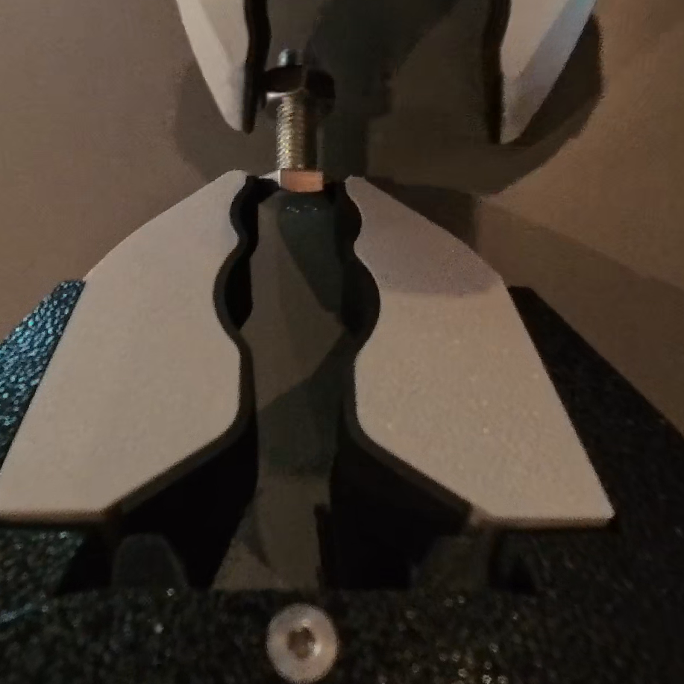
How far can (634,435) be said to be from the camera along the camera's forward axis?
79mm

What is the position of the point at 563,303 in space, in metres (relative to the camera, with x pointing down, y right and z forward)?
(-0.011, 0.047, 0.135)

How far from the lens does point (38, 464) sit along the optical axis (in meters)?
0.069

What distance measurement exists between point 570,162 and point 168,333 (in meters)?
0.102

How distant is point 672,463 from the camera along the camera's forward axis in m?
0.076

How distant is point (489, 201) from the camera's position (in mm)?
140

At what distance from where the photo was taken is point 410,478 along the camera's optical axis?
0.237ft

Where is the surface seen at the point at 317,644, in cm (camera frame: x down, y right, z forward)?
(2.5, -0.3, 5.8)

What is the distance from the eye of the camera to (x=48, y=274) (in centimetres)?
15.5

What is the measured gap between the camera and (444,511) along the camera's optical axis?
0.071 m

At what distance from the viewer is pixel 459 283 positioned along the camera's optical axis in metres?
0.097

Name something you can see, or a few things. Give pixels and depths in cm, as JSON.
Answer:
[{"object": "nut", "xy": [297, 86], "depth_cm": 12.7}, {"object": "silver bolt", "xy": [297, 136], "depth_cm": 12.9}]
